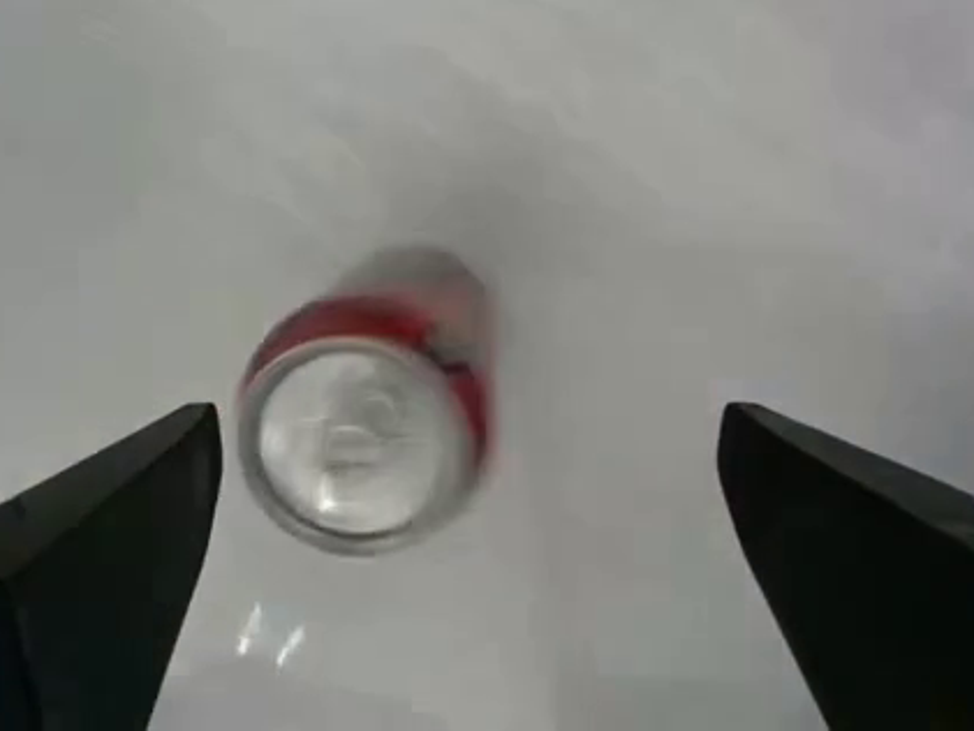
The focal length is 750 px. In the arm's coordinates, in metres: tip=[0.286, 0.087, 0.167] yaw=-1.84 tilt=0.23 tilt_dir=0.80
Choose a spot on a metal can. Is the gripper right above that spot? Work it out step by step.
Metal can: pixel (362, 399)
Spot straight below the gripper: (536, 248)
Offset right in the picture ≈ -0.033 m
Offset up in the picture ≈ -0.015 m
Picture right, in the arm's axes = (cos(yaw), sin(yaw)) = (cos(-1.84), sin(-1.84)) = (-0.266, -0.964)
Picture up, in the arm's axes = (-sin(yaw), cos(yaw)) = (0.964, -0.266)
Move = offset right × picture right + offset up × picture up = -0.033 × (-0.266, -0.964) + (-0.015) × (0.964, -0.266) = (-0.006, 0.036) m
New position = tip + move = (0.286, 0.087) + (-0.006, 0.036) = (0.280, 0.123) m
Distance to move = √((-0.006)² + 0.036²) = 0.036 m
Lined up (within 0.02 m)? 0.036 ≥ 0.02, so no
